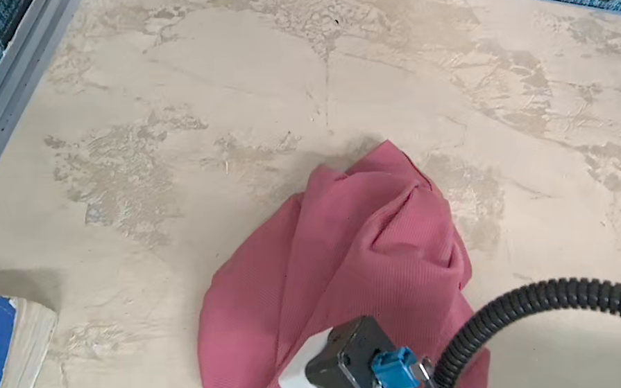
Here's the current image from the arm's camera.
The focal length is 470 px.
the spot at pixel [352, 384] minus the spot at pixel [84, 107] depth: -24.7 cm
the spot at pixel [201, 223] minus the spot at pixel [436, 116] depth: -6.3 cm
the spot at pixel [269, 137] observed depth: 42.1 cm
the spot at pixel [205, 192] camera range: 39.4 cm
